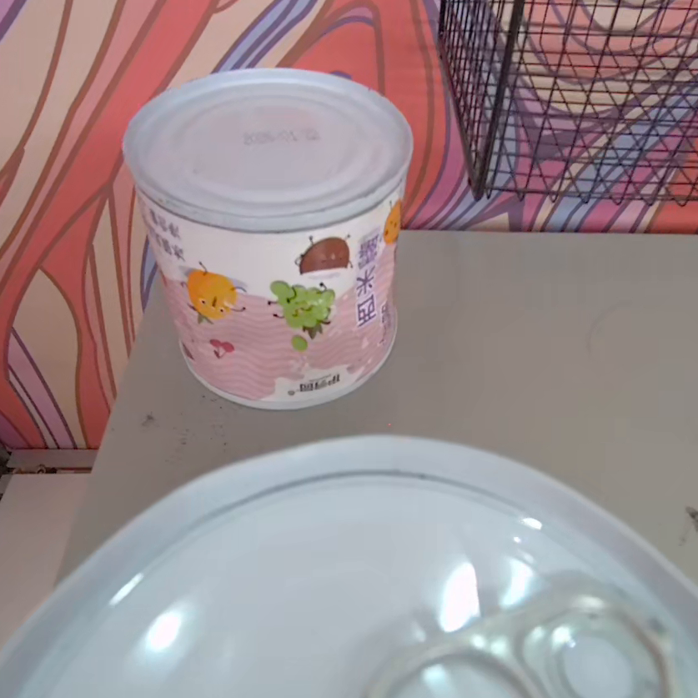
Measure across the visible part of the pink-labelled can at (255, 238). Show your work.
Actual size ≈ 6.4 cm
Edge pixels: (148, 238), (397, 238)
Size in the image = 397 − 148 = 249 px
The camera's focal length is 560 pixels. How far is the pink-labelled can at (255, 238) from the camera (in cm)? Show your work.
Depth = focal length × actual size / size in the image = 560 × 6.4 / 249 = 14.4 cm
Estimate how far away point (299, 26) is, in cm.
34.1
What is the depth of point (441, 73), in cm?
36.5
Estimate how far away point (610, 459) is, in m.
0.17
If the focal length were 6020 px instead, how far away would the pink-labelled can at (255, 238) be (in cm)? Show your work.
Depth = focal length × actual size / size in the image = 6020 × 6.4 / 249 = 154.7 cm
